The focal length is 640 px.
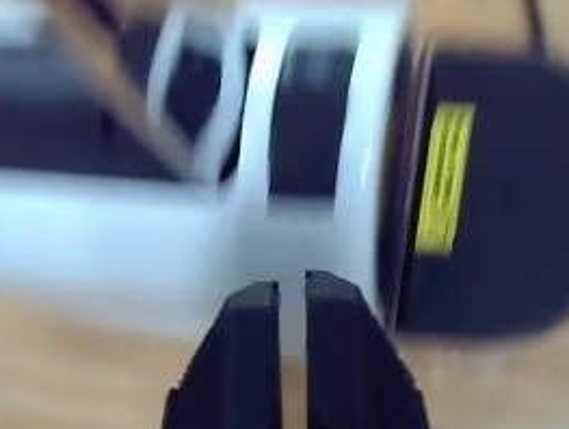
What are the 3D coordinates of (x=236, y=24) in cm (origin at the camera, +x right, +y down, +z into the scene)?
(-1.5, -5.7, 21.0)

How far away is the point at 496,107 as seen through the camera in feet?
0.747

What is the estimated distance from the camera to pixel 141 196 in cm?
19.8

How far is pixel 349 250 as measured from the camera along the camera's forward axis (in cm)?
18.3

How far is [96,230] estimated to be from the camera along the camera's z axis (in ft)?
0.676

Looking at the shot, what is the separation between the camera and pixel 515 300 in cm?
20.9

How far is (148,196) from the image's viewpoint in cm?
19.7

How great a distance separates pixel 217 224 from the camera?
0.192 meters

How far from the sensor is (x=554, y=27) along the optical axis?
16.26 inches

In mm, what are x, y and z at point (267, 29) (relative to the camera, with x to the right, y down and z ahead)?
(-5, -55, 205)

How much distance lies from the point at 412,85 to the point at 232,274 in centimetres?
9.5

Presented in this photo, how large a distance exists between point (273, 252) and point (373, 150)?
0.132 ft

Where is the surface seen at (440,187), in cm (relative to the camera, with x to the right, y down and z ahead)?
(5.3, -0.9, 22.5)

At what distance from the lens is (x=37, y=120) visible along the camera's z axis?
0.214 m
